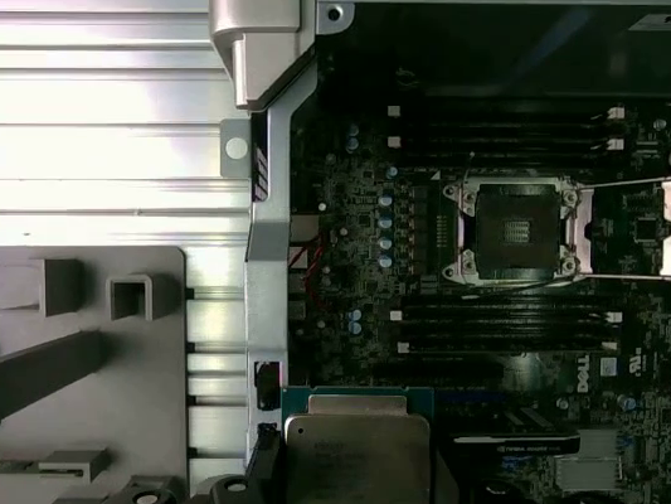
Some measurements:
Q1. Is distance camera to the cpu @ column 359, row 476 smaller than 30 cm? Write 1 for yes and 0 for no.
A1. 1

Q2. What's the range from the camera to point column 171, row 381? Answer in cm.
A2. roughly 35.6 cm

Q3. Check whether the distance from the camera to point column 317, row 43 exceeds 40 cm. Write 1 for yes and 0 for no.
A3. 0

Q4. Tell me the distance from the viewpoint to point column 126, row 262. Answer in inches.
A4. roughly 14.0 in

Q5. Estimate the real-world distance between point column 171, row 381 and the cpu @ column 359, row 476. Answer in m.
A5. roughly 0.252 m

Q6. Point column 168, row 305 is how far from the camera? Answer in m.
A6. roughly 0.349 m

